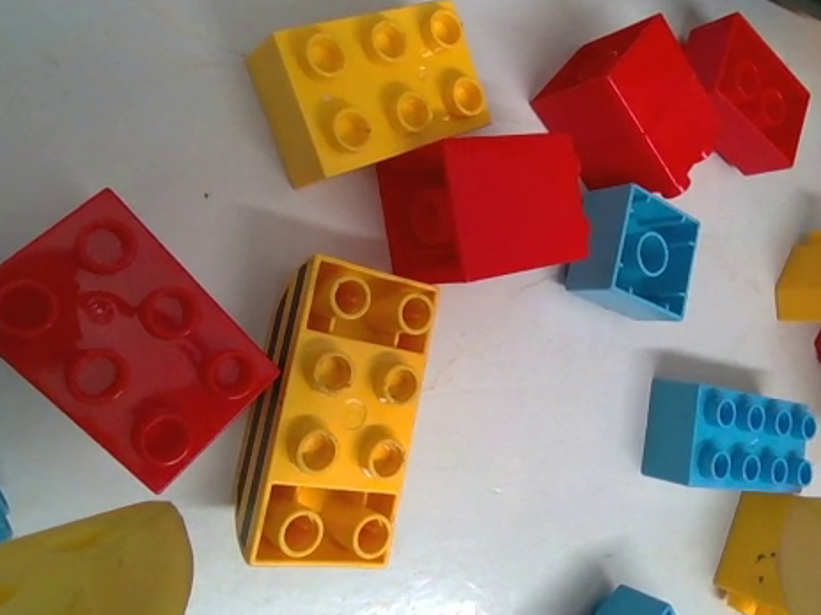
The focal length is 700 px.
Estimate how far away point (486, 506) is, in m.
0.191
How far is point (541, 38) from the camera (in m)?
0.208
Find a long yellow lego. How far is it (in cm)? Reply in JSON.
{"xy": [321, 465], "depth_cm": 14.1}
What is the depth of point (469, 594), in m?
0.187
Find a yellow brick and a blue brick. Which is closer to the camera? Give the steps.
Yellow brick: at (369, 87), depth ≈ 15.4 cm
Blue brick: at (711, 436), depth ≈ 21.8 cm
Comparison: 15.4 < 21.8
Closer: yellow brick
